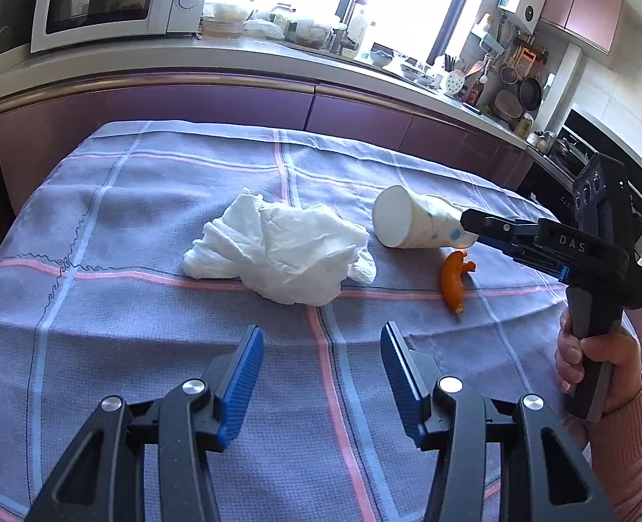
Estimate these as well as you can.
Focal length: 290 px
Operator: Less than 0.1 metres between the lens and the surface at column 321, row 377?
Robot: Nope
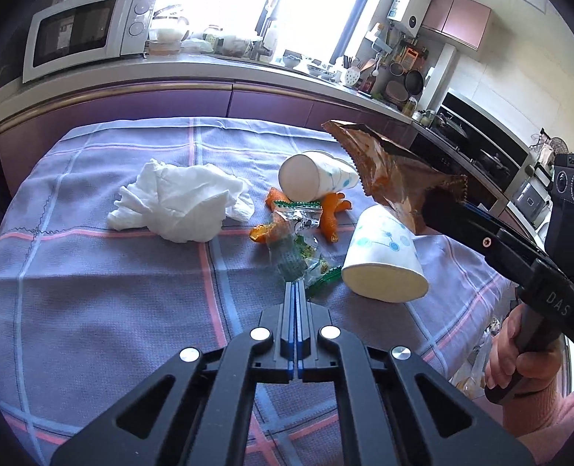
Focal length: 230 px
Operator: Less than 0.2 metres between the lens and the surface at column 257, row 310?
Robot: Yep
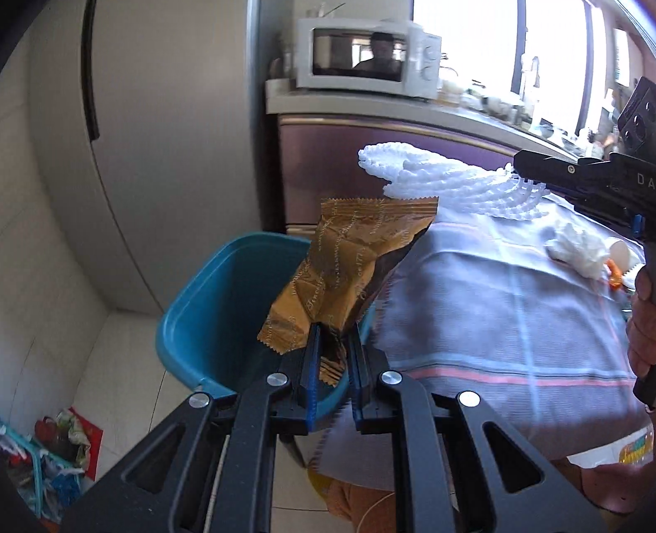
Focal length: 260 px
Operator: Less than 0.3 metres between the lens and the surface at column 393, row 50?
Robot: Nope
